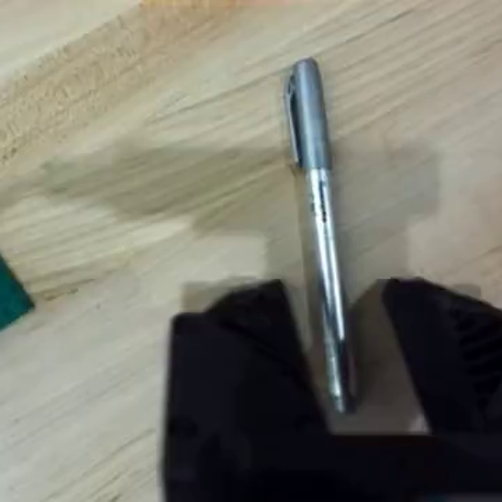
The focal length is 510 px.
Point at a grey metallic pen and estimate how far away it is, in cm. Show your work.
Location: (304, 102)
Opposite edges: (299, 61), (344, 411)
Span in the image = sqrt((344 - 299)^2 + (411 - 61)^2) = 353 px
True span: about 14.0 cm
Depth = focal length * true span / span in the image = 510 * 14.0 / 353 = 20.2 cm
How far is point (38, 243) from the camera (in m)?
0.209
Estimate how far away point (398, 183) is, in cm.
21.1
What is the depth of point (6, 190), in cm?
21.0
